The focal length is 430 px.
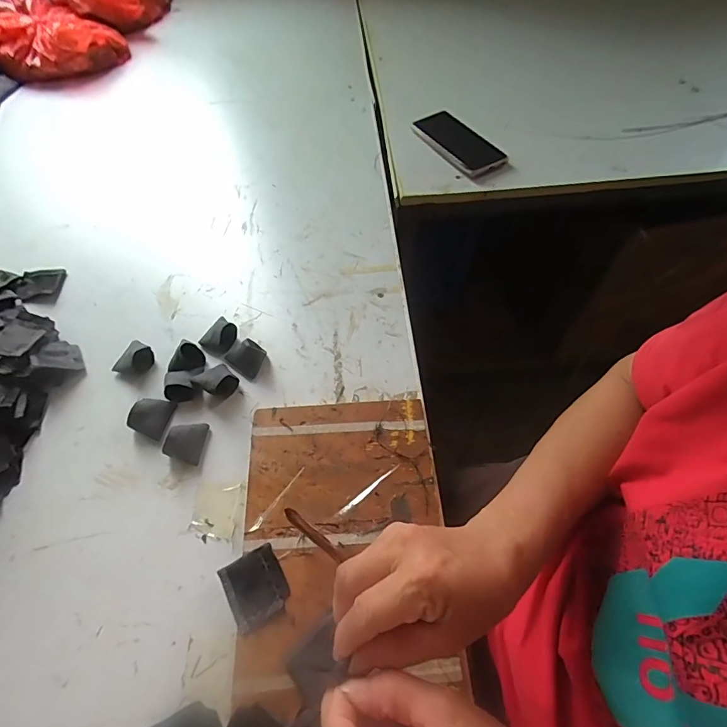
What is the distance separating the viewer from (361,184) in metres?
0.639

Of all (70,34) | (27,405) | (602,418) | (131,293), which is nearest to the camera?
(602,418)

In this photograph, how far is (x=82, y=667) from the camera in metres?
0.347

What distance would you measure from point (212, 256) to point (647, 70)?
2.376 feet

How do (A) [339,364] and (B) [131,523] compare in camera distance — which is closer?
(B) [131,523]

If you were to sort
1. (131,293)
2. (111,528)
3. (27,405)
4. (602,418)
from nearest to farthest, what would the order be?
(602,418) < (111,528) < (27,405) < (131,293)

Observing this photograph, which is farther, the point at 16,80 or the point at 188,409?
the point at 16,80

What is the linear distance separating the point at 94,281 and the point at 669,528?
647mm

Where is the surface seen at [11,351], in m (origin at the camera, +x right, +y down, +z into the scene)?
(-0.386, -0.013, 0.468)

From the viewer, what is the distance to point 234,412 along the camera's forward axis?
461mm

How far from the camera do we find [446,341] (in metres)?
1.072

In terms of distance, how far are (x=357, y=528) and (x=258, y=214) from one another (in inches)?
17.73

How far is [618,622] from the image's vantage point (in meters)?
0.271

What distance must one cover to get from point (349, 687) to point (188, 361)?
1.180 feet

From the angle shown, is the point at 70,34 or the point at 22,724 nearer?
the point at 22,724

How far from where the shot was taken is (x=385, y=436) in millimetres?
430

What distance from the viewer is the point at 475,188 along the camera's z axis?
617 millimetres

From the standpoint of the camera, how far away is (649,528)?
0.816ft

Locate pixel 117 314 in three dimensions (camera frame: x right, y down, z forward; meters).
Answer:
(-0.307, -0.062, 0.533)

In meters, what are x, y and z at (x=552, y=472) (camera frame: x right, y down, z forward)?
(0.134, 0.078, 0.303)

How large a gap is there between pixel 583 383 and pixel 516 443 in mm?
269

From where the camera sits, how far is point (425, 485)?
40.4 cm

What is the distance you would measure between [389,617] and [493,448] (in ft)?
3.858
